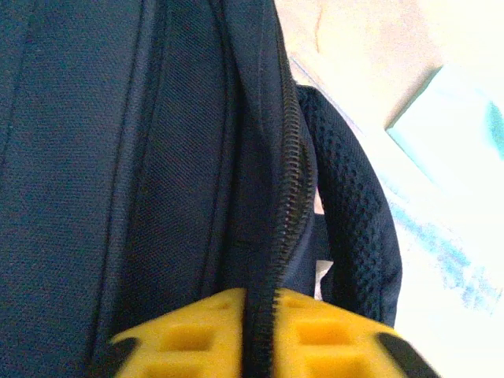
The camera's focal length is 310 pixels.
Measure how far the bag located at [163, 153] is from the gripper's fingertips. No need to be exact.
The gap is 5 cm.

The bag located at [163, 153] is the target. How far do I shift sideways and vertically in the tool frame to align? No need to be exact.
Go 3 cm left and 4 cm up.

